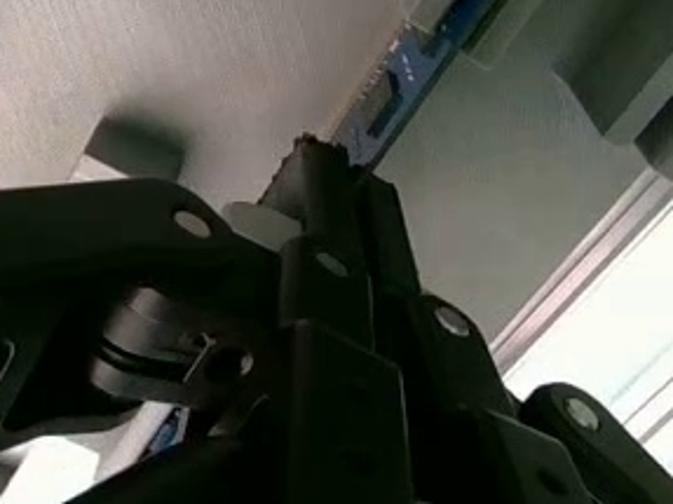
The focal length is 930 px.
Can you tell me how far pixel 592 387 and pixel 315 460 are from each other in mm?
138

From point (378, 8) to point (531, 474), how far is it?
8.9 centimetres

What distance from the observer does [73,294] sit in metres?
0.101

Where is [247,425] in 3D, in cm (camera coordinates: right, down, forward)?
(-0.9, 1.8, 9.6)

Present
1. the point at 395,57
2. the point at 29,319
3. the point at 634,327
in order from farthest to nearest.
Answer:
the point at 634,327, the point at 395,57, the point at 29,319

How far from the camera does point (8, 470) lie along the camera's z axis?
224mm

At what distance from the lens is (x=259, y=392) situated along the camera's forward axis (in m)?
0.099

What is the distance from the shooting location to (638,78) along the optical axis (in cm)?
14.2

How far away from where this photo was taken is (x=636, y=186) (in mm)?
182

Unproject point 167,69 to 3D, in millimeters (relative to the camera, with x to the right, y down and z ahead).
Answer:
(-30, -32, 162)

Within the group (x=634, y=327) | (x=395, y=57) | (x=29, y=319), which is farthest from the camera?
(x=634, y=327)

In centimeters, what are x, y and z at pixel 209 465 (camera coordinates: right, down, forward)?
(-1.2, 2.0, 8.5)

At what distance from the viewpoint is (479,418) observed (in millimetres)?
104

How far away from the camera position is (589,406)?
12.8 centimetres

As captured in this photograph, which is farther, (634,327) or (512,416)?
(634,327)

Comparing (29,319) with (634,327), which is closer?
(29,319)

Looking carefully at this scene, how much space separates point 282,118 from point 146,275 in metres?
0.067

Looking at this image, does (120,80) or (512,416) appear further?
(120,80)

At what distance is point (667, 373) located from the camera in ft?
0.676

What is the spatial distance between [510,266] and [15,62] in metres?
0.100

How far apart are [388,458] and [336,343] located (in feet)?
0.055

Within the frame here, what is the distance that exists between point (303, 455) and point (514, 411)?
4.9 cm

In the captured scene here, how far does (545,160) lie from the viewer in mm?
173
